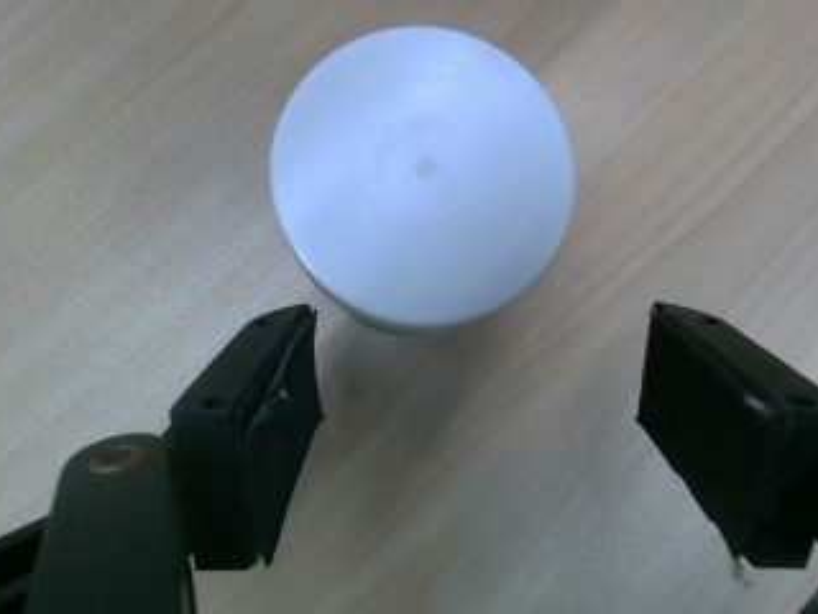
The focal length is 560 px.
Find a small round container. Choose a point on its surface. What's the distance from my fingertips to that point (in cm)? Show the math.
Where the fingertips would meet: at (474, 344), depth ≈ 11.4 cm
Small round container: at (425, 159), depth ≈ 7.3 cm
Forward = object depth - fingertip depth = 7.3 - 11.4 = -4.1 cm
Right of the fingertips ≈ -1.0 cm
Down from the fingertips ≈ -2.7 cm
Straight-line distance = √(forward² + right² + down²) = √((-4.1)² + (-1.0)² + (-2.7)²) = 5.0 cm
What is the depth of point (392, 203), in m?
0.072
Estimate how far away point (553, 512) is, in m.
0.127
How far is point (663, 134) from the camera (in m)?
0.135
